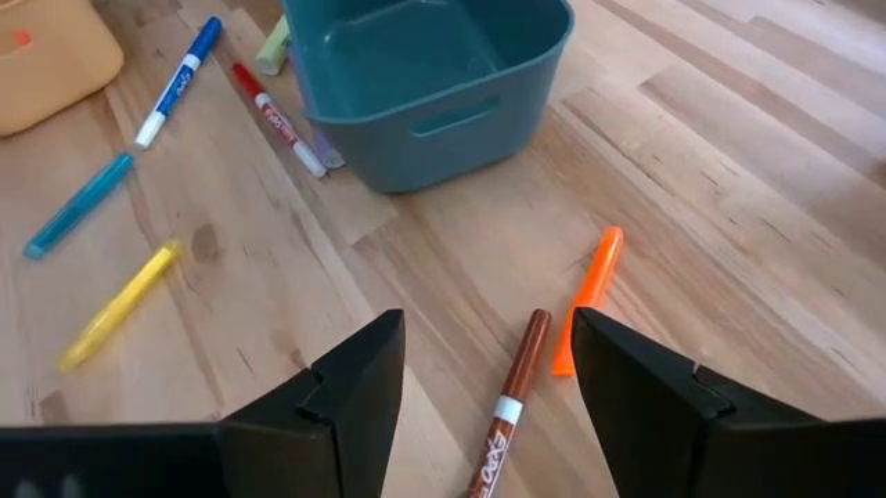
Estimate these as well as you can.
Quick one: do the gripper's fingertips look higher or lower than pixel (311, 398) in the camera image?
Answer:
Higher.
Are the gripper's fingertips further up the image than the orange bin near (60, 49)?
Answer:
No.
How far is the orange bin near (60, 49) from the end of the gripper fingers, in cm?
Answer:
approx 39.9 cm
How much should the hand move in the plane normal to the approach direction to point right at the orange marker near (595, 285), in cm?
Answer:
6.3 cm to the right, then 4.3 cm down.
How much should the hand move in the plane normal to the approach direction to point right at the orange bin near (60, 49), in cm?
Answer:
29.6 cm to the left, then 7.9 cm up.
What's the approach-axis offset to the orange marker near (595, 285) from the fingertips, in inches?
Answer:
Approximately 4.5 in.
